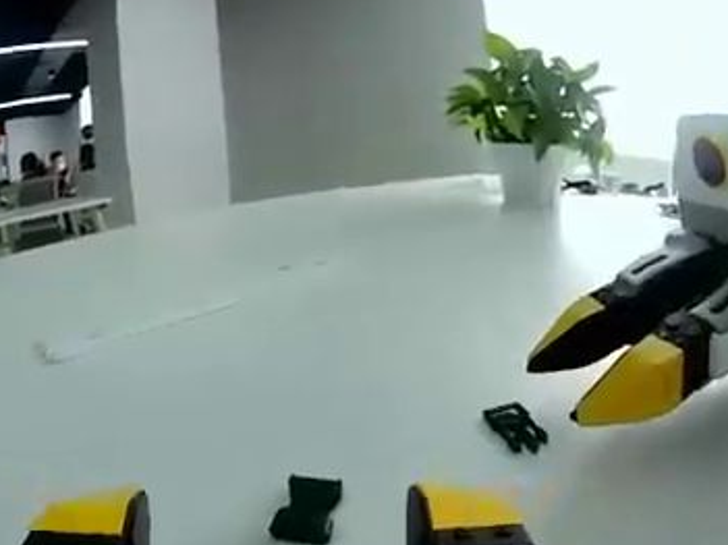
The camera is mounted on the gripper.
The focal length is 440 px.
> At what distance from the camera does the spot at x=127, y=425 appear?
About 18.2 cm
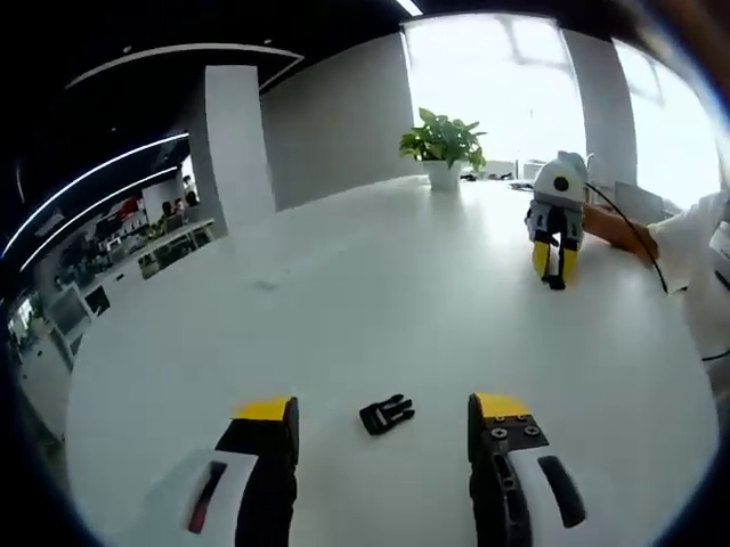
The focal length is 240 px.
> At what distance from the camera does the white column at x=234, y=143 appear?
About 191.3 cm
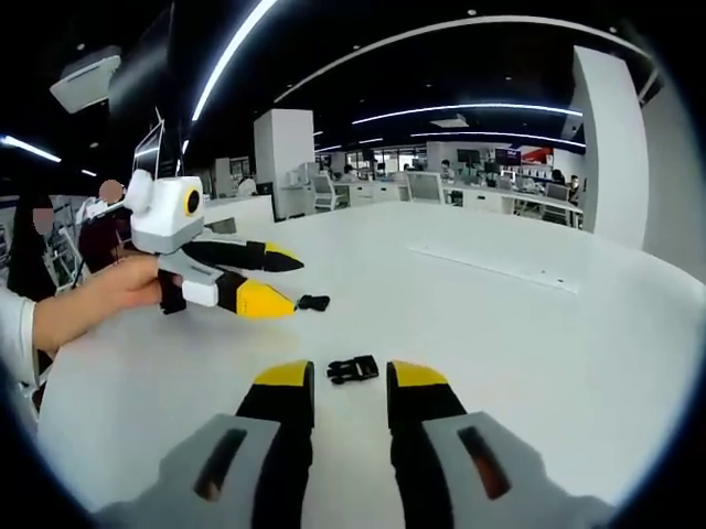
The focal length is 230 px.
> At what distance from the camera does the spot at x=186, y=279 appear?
About 15.2 cm
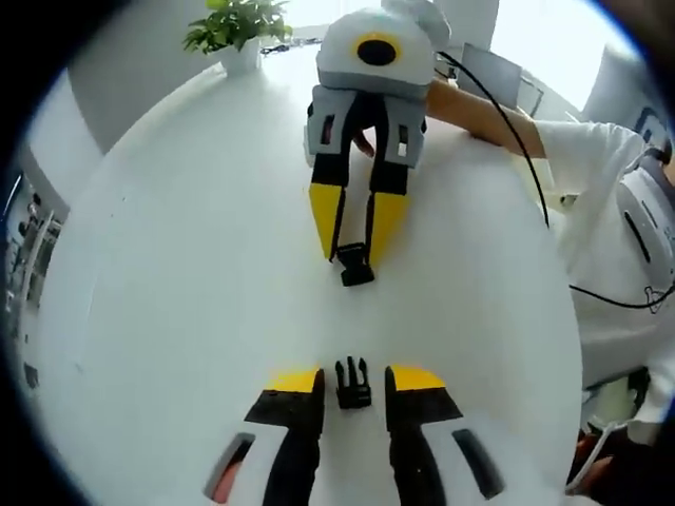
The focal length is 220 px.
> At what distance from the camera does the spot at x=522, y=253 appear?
About 16.6 cm
